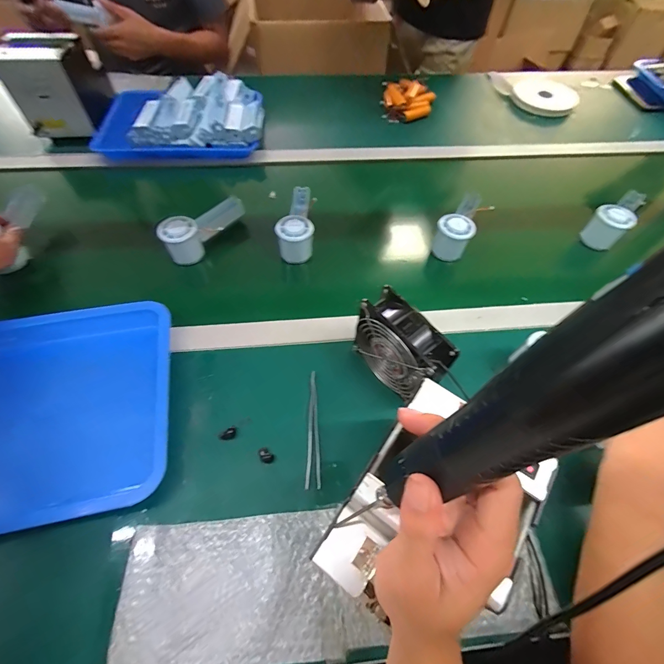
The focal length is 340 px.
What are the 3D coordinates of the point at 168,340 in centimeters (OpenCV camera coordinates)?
(-22.7, 1.2, 47.9)

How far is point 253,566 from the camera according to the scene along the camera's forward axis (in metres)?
0.353

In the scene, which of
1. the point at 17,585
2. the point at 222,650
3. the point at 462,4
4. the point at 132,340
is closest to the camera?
the point at 222,650

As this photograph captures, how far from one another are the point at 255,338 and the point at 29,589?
35.2 centimetres

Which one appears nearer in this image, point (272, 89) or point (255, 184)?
point (255, 184)

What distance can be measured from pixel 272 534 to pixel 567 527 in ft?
1.125

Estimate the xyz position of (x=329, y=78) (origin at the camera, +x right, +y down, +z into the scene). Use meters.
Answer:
(-0.007, -0.702, 0.956)

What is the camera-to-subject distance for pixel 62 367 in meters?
0.480

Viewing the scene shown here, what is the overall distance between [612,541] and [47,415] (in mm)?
678

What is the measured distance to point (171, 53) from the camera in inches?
38.07

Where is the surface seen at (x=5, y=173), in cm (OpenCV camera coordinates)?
(-66.5, -32.3, 70.3)

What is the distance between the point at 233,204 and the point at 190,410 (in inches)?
13.77

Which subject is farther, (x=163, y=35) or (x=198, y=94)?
(x=163, y=35)

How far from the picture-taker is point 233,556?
0.360m

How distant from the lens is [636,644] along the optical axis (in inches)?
11.29

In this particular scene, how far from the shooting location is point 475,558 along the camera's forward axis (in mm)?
178

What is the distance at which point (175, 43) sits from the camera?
0.943m

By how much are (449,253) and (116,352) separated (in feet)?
1.756

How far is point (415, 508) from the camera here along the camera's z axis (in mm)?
170

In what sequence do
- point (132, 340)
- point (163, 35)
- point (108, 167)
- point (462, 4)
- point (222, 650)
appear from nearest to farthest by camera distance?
point (222, 650)
point (132, 340)
point (108, 167)
point (163, 35)
point (462, 4)

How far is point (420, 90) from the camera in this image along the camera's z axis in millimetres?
846

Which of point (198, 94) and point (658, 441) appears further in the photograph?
point (198, 94)

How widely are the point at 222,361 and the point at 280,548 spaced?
0.240 meters
